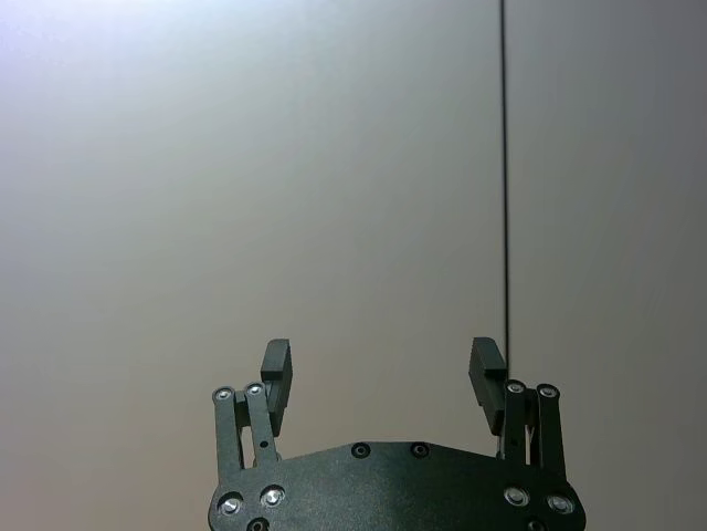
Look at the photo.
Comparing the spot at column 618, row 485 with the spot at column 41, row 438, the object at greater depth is the spot at column 41, row 438.
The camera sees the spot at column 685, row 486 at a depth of 0.361m.
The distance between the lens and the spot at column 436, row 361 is 0.398m.
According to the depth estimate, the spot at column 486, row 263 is 0.394m from the camera.
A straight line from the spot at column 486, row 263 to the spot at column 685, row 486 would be 0.246m long.
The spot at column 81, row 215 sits 0.456m from the camera.
